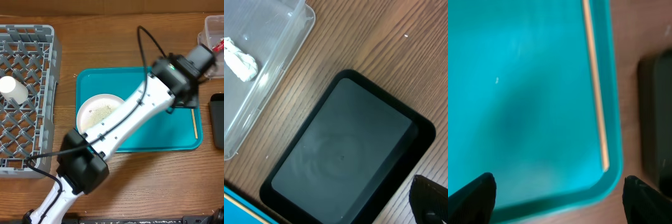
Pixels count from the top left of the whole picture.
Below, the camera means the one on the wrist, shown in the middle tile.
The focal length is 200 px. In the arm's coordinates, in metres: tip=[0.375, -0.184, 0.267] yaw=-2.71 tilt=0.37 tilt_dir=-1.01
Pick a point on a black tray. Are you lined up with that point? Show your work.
Black tray: at (348, 140)
Where the gripper would land: (321, 121)
Offset right in the picture ≈ 0.050 m
Offset up in the picture ≈ -0.033 m
Picture right, in the arm's axes = (cos(yaw), sin(yaw)) = (cos(-2.71), sin(-2.71)) = (-0.908, -0.418)
Picture up, in the arm's axes = (-sin(yaw), cos(yaw)) = (0.418, -0.908)
Move = offset right × picture right + offset up × picture up = 0.050 × (-0.908, -0.418) + (-0.033) × (0.418, -0.908) = (-0.059, 0.009) m
Target = tip + move = (0.375, -0.184) + (-0.059, 0.009) = (0.316, -0.175) m
Distance to move = √((-0.059)² + 0.009²) = 0.060 m
Lined up (within 0.02 m)? 0.060 ≥ 0.02, so no
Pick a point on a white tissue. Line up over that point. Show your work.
White tissue: at (237, 57)
Where the gripper would land: (321, 121)
Offset right in the picture ≈ -0.138 m
Offset up in the picture ≈ 0.110 m
Picture right, in the arm's axes = (cos(yaw), sin(yaw)) = (cos(-2.71), sin(-2.71)) = (-0.908, -0.418)
Picture up, in the arm's axes = (-sin(yaw), cos(yaw)) = (0.418, -0.908)
Move = offset right × picture right + offset up × picture up = -0.138 × (-0.908, -0.418) + 0.110 × (0.418, -0.908) = (0.171, -0.042) m
Target = tip + move = (0.375, -0.184) + (0.171, -0.042) = (0.546, -0.226) m
Distance to move = √(0.171² + (-0.042)²) = 0.176 m
Lined up before the move (within 0.02 m)? 0.176 ≥ 0.02, so no
